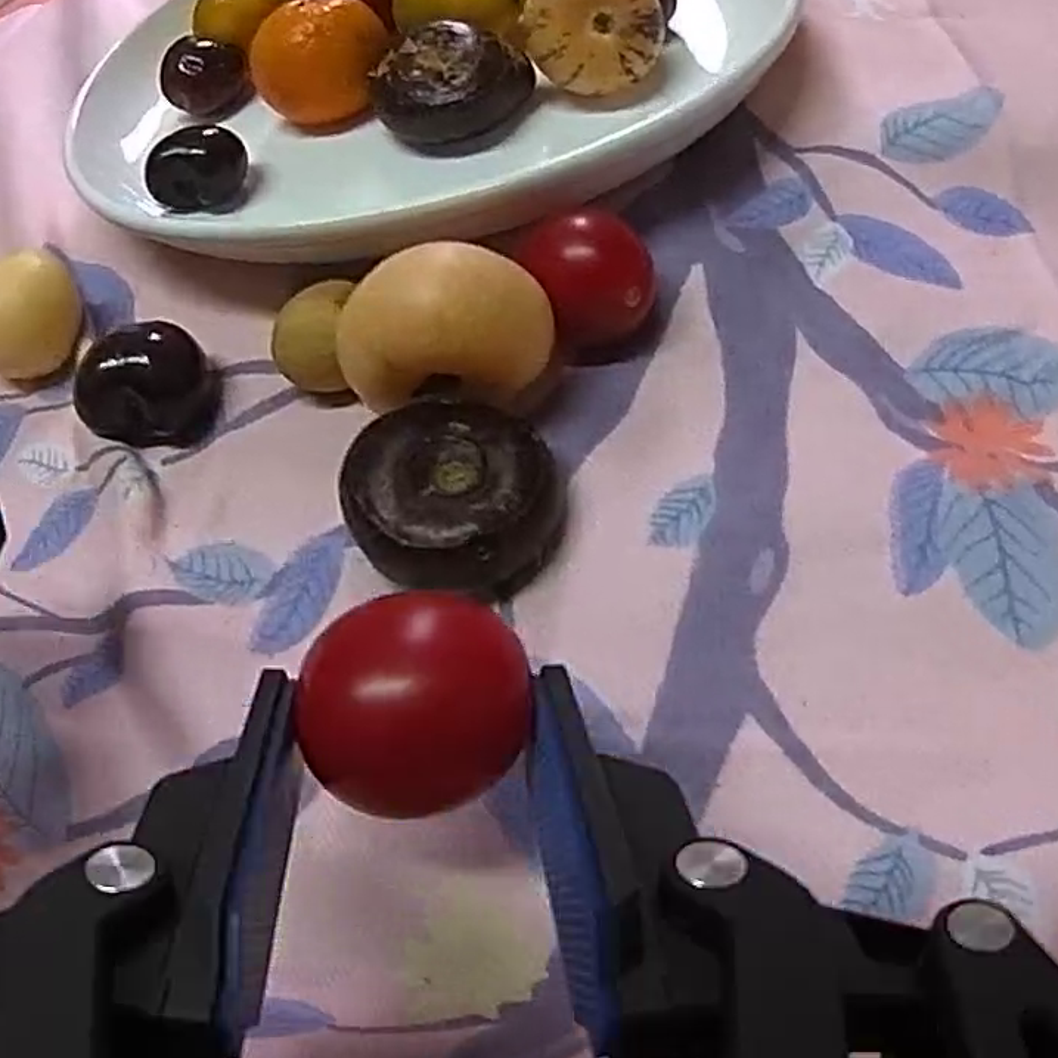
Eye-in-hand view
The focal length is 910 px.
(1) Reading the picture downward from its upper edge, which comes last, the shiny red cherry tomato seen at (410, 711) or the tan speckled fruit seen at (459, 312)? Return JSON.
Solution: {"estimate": "the shiny red cherry tomato"}
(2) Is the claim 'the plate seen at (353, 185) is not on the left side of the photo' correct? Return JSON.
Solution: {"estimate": "no"}
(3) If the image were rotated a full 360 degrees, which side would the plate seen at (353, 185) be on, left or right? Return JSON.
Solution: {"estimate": "left"}
